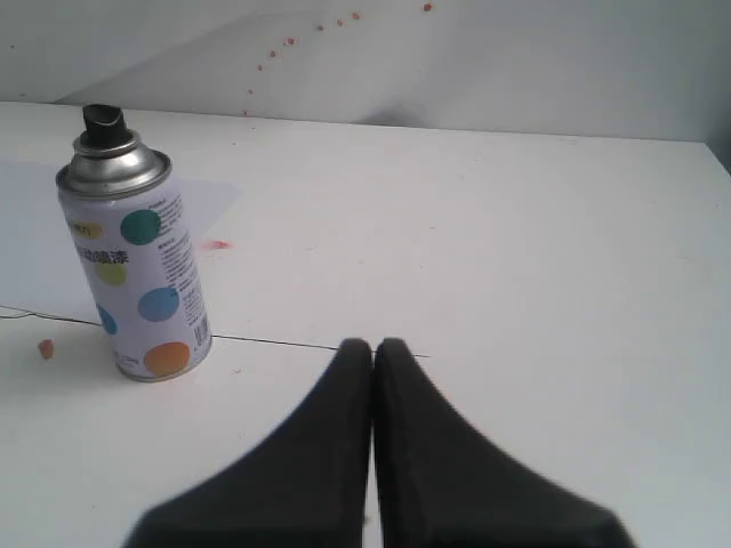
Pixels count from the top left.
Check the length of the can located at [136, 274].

17.0 cm

